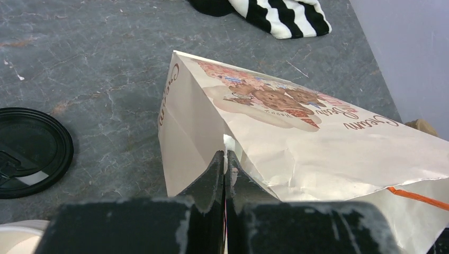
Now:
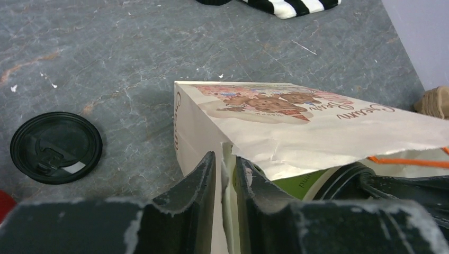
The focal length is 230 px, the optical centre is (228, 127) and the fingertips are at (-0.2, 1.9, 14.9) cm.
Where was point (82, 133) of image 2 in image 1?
[50, 136]
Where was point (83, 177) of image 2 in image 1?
[43, 190]
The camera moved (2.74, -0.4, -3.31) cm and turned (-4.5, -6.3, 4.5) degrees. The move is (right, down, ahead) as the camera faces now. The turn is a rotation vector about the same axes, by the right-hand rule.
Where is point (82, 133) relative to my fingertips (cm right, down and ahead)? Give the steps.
In image 1: (50, 136)
Lens distortion: small
Corrected for the turn = (50, 136) rotated by (4.5, 6.3, -4.5) degrees = (88, 130)
Parallax in x = 88 - 82 = 6 px, too small to triangulate
Estimated depth ~ 31.6 cm
Right of the camera ~ -20.2 cm
Down from the camera ~ 0.7 cm
Offset = (right, down, depth) - fingertips = (-20.2, 0.7, 31.6) - (-0.2, 1.9, 14.9) = (-20.0, -1.2, 16.7) cm
Between the fingers? no
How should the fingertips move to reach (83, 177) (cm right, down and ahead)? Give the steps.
In image 1: (43, 190)
Lens distortion: small
Corrected for the turn = (43, 190) rotated by (4.5, 6.3, -4.5) degrees = (89, 179)
Parallax in x = 89 - 83 = 6 px, too small to triangulate
Estimated depth ~ 30.2 cm
Right of the camera ~ -19.3 cm
Down from the camera ~ 6.5 cm
Offset = (right, down, depth) - fingertips = (-19.3, 6.5, 30.2) - (-0.2, 1.9, 14.9) = (-19.1, 4.6, 15.3) cm
Between the fingers? no
